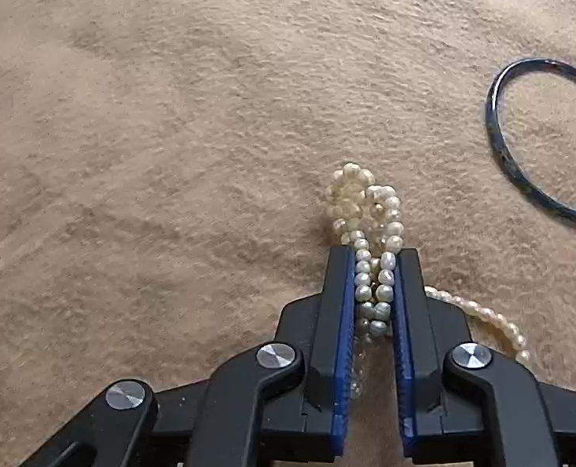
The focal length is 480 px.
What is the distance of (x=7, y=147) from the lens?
0.14 meters

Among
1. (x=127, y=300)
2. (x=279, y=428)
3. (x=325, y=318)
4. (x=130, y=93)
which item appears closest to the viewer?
(x=279, y=428)

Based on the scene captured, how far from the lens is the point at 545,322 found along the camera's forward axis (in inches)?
4.97

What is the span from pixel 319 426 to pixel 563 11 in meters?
0.20

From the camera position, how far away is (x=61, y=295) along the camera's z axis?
0.12 metres

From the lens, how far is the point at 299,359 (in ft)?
0.28

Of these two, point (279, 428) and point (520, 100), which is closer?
point (279, 428)

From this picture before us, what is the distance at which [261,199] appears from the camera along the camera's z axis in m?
0.14

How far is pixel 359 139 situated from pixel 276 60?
0.130 ft

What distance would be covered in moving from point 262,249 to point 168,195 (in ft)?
0.10

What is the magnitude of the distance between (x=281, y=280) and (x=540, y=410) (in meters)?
0.08

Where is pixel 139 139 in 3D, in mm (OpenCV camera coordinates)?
(-45, -27, 141)

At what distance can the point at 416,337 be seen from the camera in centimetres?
8.8

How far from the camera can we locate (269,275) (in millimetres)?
129

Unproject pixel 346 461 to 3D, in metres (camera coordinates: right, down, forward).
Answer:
(0.012, 0.058, 0.113)

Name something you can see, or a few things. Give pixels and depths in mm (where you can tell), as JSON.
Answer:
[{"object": "tan blanket", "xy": [131, 35], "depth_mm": 154}, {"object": "bangle", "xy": [565, 146]}, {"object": "bunched pearl strand", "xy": [363, 209]}]

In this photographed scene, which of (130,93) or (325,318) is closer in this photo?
(325,318)

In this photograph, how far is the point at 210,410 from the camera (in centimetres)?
7.2
